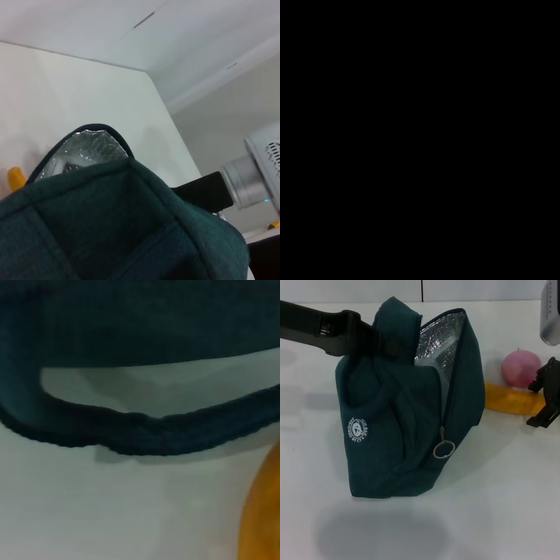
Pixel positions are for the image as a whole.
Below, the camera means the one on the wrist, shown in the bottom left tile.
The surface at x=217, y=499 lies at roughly 223 millimetres from the camera.
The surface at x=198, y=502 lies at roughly 223 millimetres from the camera.
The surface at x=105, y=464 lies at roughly 224 millimetres from the camera.
